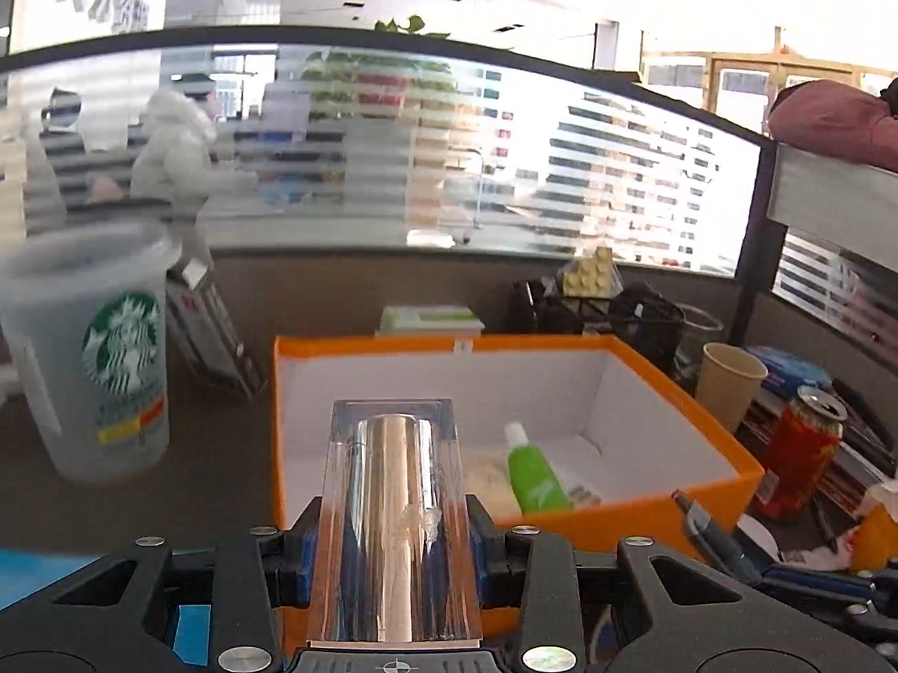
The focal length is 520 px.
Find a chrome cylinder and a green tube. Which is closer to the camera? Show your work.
Chrome cylinder: pixel (393, 507), depth ~ 12.1 cm
Green tube: pixel (532, 471), depth ~ 35.9 cm
Comparison: 12.1 < 35.9
Closer to the camera: chrome cylinder
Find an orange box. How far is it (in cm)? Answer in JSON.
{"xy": [710, 458], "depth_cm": 31.3}
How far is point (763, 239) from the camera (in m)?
0.606
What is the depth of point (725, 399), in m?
0.452
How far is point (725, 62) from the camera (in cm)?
354.6
